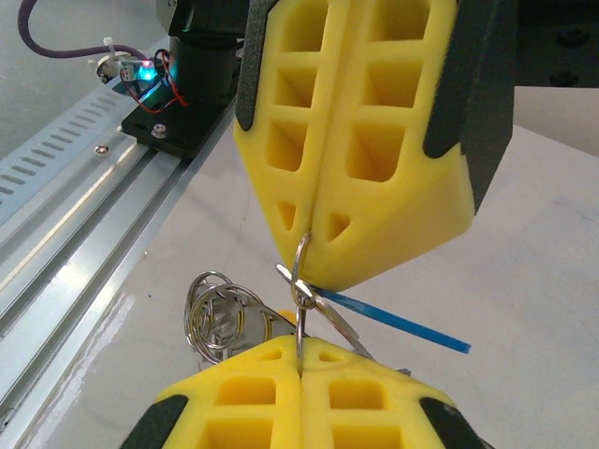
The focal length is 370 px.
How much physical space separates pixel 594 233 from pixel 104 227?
20.62 inches

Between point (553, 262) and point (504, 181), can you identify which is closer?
point (553, 262)

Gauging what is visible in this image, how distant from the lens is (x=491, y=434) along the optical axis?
237mm

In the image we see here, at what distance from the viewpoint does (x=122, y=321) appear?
22.0 cm

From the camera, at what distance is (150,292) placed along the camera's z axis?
0.237m

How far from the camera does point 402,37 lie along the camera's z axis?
0.069 meters

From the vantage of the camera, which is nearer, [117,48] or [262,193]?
[262,193]

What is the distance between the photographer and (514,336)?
0.298 m

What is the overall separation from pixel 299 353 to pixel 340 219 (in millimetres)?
32

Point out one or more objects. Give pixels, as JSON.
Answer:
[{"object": "blue tag", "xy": [393, 320]}]

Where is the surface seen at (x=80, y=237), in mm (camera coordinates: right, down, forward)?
(-148, 9, 248)

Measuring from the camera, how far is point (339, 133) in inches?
2.73

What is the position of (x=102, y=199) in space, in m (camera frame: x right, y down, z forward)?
(-0.146, -0.019, 0.273)

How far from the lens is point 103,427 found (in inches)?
7.24

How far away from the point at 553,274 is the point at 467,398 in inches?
7.62

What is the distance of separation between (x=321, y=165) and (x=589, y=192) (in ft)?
1.933

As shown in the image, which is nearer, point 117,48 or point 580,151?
point 117,48

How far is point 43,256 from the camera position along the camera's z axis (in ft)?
0.760
